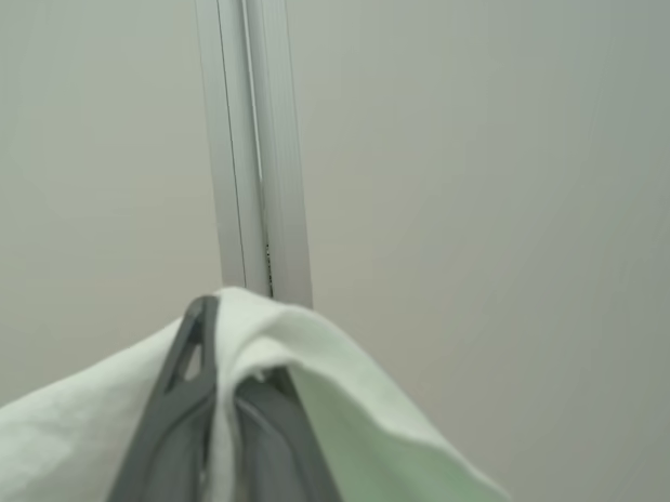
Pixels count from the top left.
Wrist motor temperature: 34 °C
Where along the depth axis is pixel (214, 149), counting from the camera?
17.9 inches.

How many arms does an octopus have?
An octopus has eight arms.

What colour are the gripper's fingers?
The gripper's fingers are dark grey.

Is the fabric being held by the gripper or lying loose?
It is being held by the gripper.

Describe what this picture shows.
A dark gripper holds up a piece of pale fabric in front of plain, light-coloured panels with a vertical metallic strip between them.

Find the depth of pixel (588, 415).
16.5 inches.

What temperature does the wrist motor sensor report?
The wrist motor sensor reports 34 °C.

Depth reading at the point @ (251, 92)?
17.7 inches.

